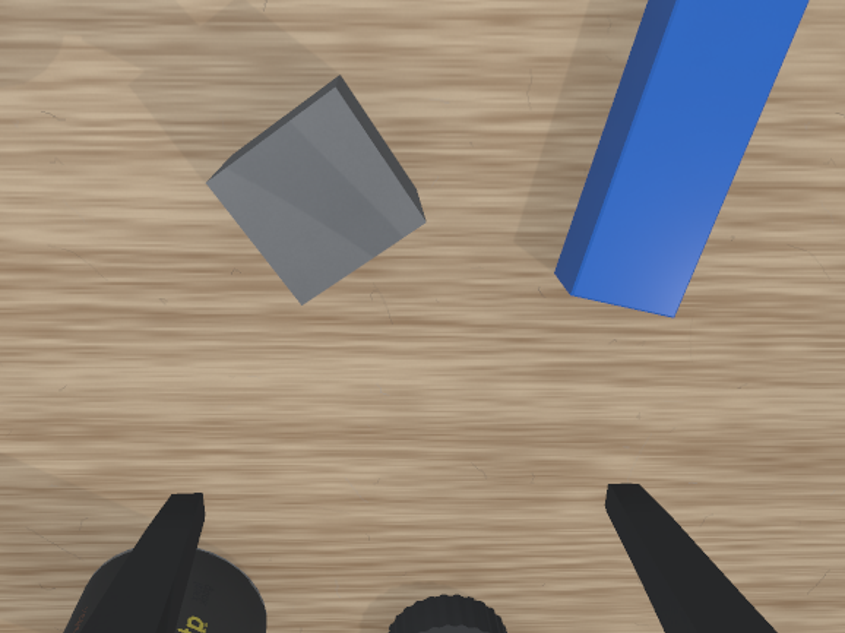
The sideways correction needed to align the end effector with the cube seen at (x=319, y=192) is 0.019 m to the left.
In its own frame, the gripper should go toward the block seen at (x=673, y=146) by 0.080 m to the right and 0.056 m up.
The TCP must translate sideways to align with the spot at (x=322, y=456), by 0.023 m to the left.
